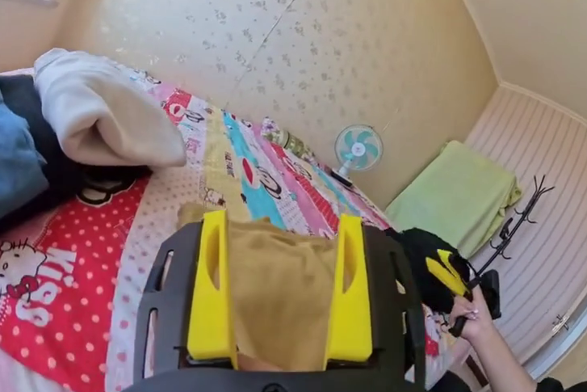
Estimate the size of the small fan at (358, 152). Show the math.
True size ~ 36.3 cm
Endpoints: (358, 125), (358, 170)
Size in the image = 170 - 125 = 45 px
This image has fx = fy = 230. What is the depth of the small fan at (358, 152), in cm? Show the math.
Distance from the camera = focal length * true size / size in the image = 230 * 36.3 / 45 = 185.5 cm
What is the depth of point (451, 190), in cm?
210.7
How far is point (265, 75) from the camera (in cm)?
146.6
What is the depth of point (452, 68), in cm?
175.3
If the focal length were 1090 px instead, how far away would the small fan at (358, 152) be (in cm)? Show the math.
Distance from the camera = focal length * true size / size in the image = 1090 * 36.3 / 45 = 879.3 cm
